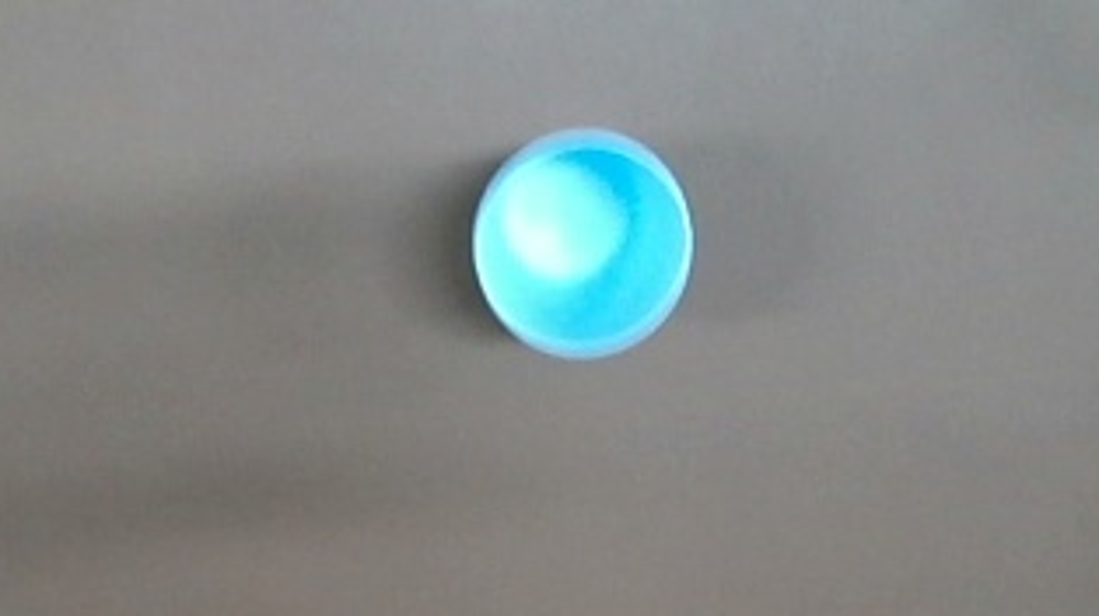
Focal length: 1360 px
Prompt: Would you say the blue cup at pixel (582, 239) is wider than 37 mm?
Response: yes

